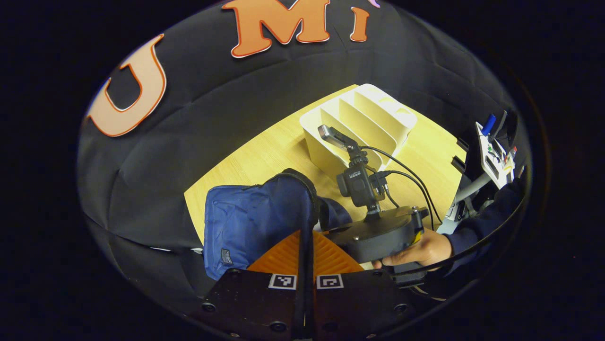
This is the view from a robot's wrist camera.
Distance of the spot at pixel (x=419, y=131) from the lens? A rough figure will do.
The spot at pixel (x=419, y=131) sits about 50 centimetres away.
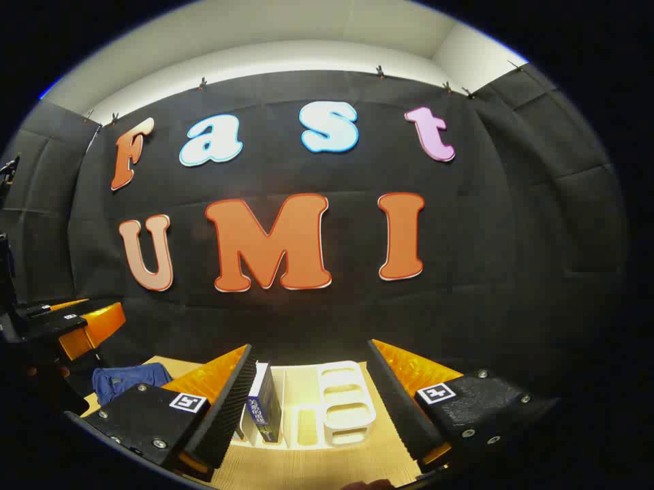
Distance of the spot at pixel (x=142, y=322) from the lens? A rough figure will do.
The spot at pixel (x=142, y=322) sits about 55 centimetres away.
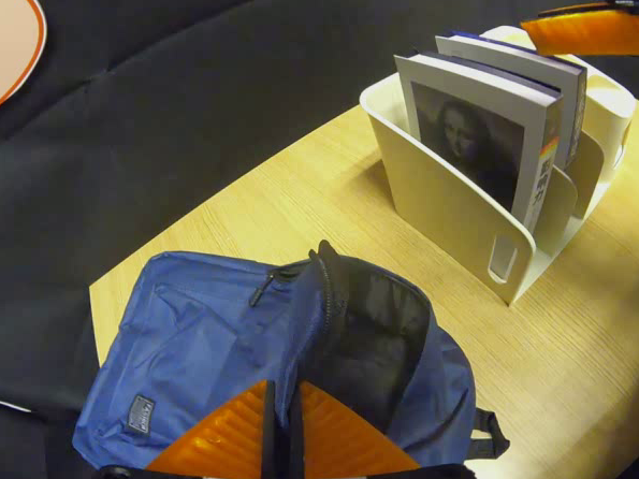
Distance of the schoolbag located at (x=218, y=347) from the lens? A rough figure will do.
The schoolbag located at (x=218, y=347) sits about 32 centimetres away.
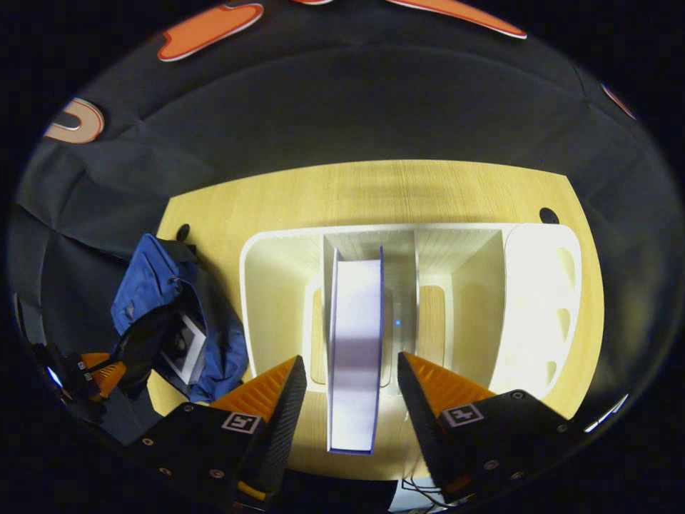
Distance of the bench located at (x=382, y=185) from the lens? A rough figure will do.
The bench located at (x=382, y=185) sits about 41 centimetres away.
